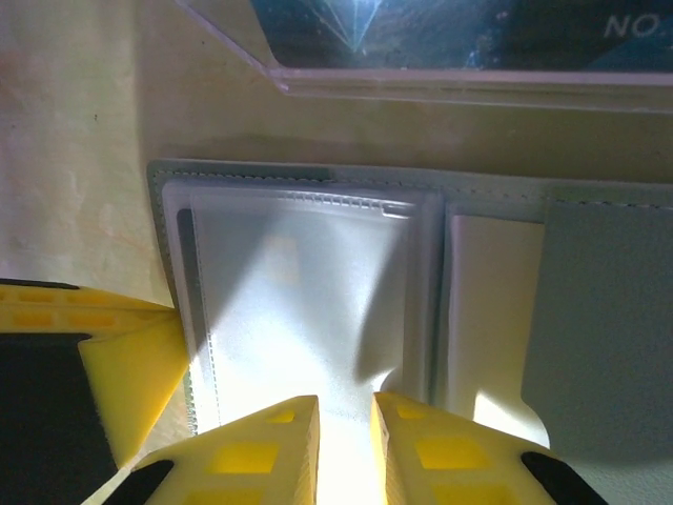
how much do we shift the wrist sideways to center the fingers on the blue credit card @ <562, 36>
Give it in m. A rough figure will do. right 0.03 m
